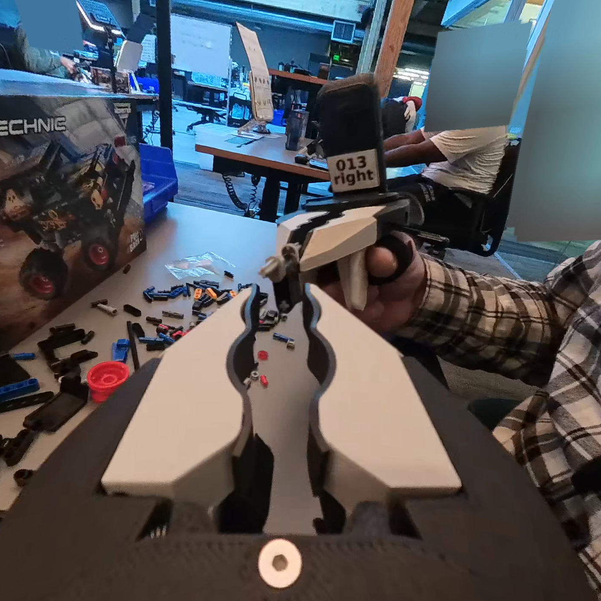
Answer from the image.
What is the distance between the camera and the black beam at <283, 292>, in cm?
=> About 16.9 cm
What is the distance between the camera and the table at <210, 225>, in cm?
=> About 63.2 cm
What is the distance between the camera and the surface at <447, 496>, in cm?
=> About 6.1 cm
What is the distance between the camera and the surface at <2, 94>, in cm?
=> About 25.1 cm
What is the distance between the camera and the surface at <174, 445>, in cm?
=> About 6.7 cm
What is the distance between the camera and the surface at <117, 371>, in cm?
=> About 27.0 cm
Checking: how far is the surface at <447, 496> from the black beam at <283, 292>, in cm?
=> About 12.0 cm
